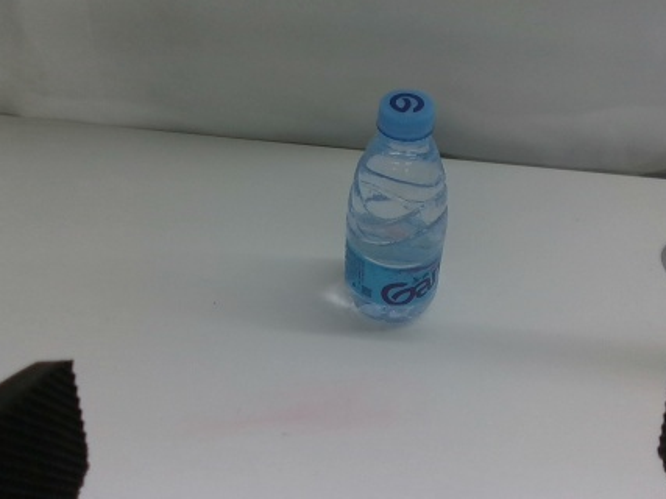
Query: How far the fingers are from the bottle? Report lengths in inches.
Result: 12.3 in
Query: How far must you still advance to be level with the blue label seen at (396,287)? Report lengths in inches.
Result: 12.4 in
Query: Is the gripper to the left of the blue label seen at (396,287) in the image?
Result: yes
